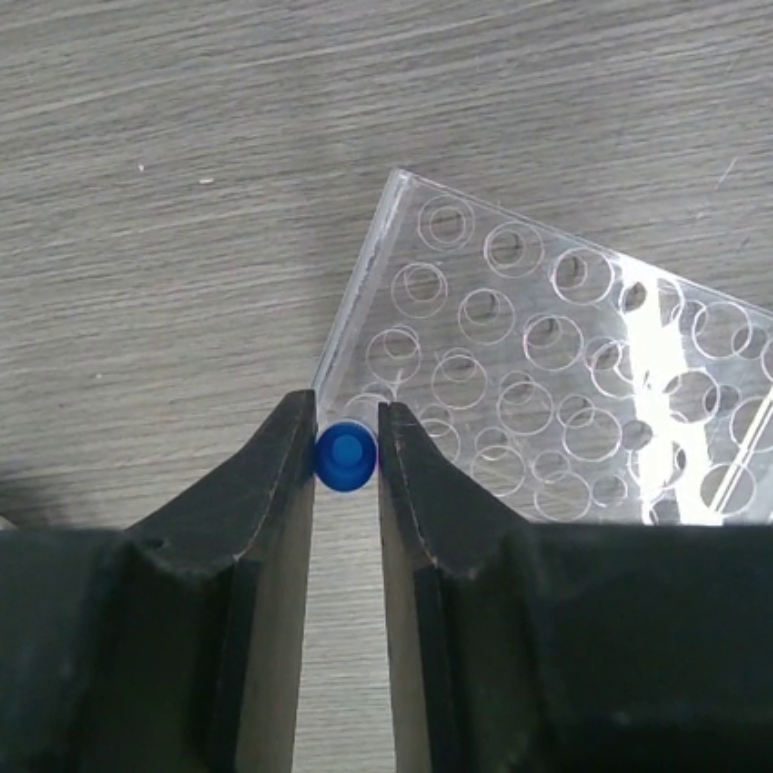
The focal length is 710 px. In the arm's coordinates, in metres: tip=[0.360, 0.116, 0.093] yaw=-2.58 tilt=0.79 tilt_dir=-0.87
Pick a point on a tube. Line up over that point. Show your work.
Tube: pixel (348, 455)
Spot straight below the gripper: (344, 421)
Error right in the image ≈ 0.004 m
Error up in the image ≈ -0.004 m
Image right, in the arm's axes = (cos(yaw), sin(yaw)) = (cos(-2.58), sin(-2.58)) = (-0.846, -0.533)
Image up, in the arm's axes = (-sin(yaw), cos(yaw)) = (0.533, -0.846)
Move = error right × image right + error up × image up = 0.004 × (-0.846, -0.533) + (-0.004) × (0.533, -0.846) = (-0.006, 0.001) m
Goal = tip + move = (0.360, 0.116) + (-0.006, 0.001) = (0.354, 0.117) m
Length of the move = √((-0.006)² + 0.001²) = 0.006 m
Already lined up (within 0.02 m)? 0.006 < 0.02, so yes
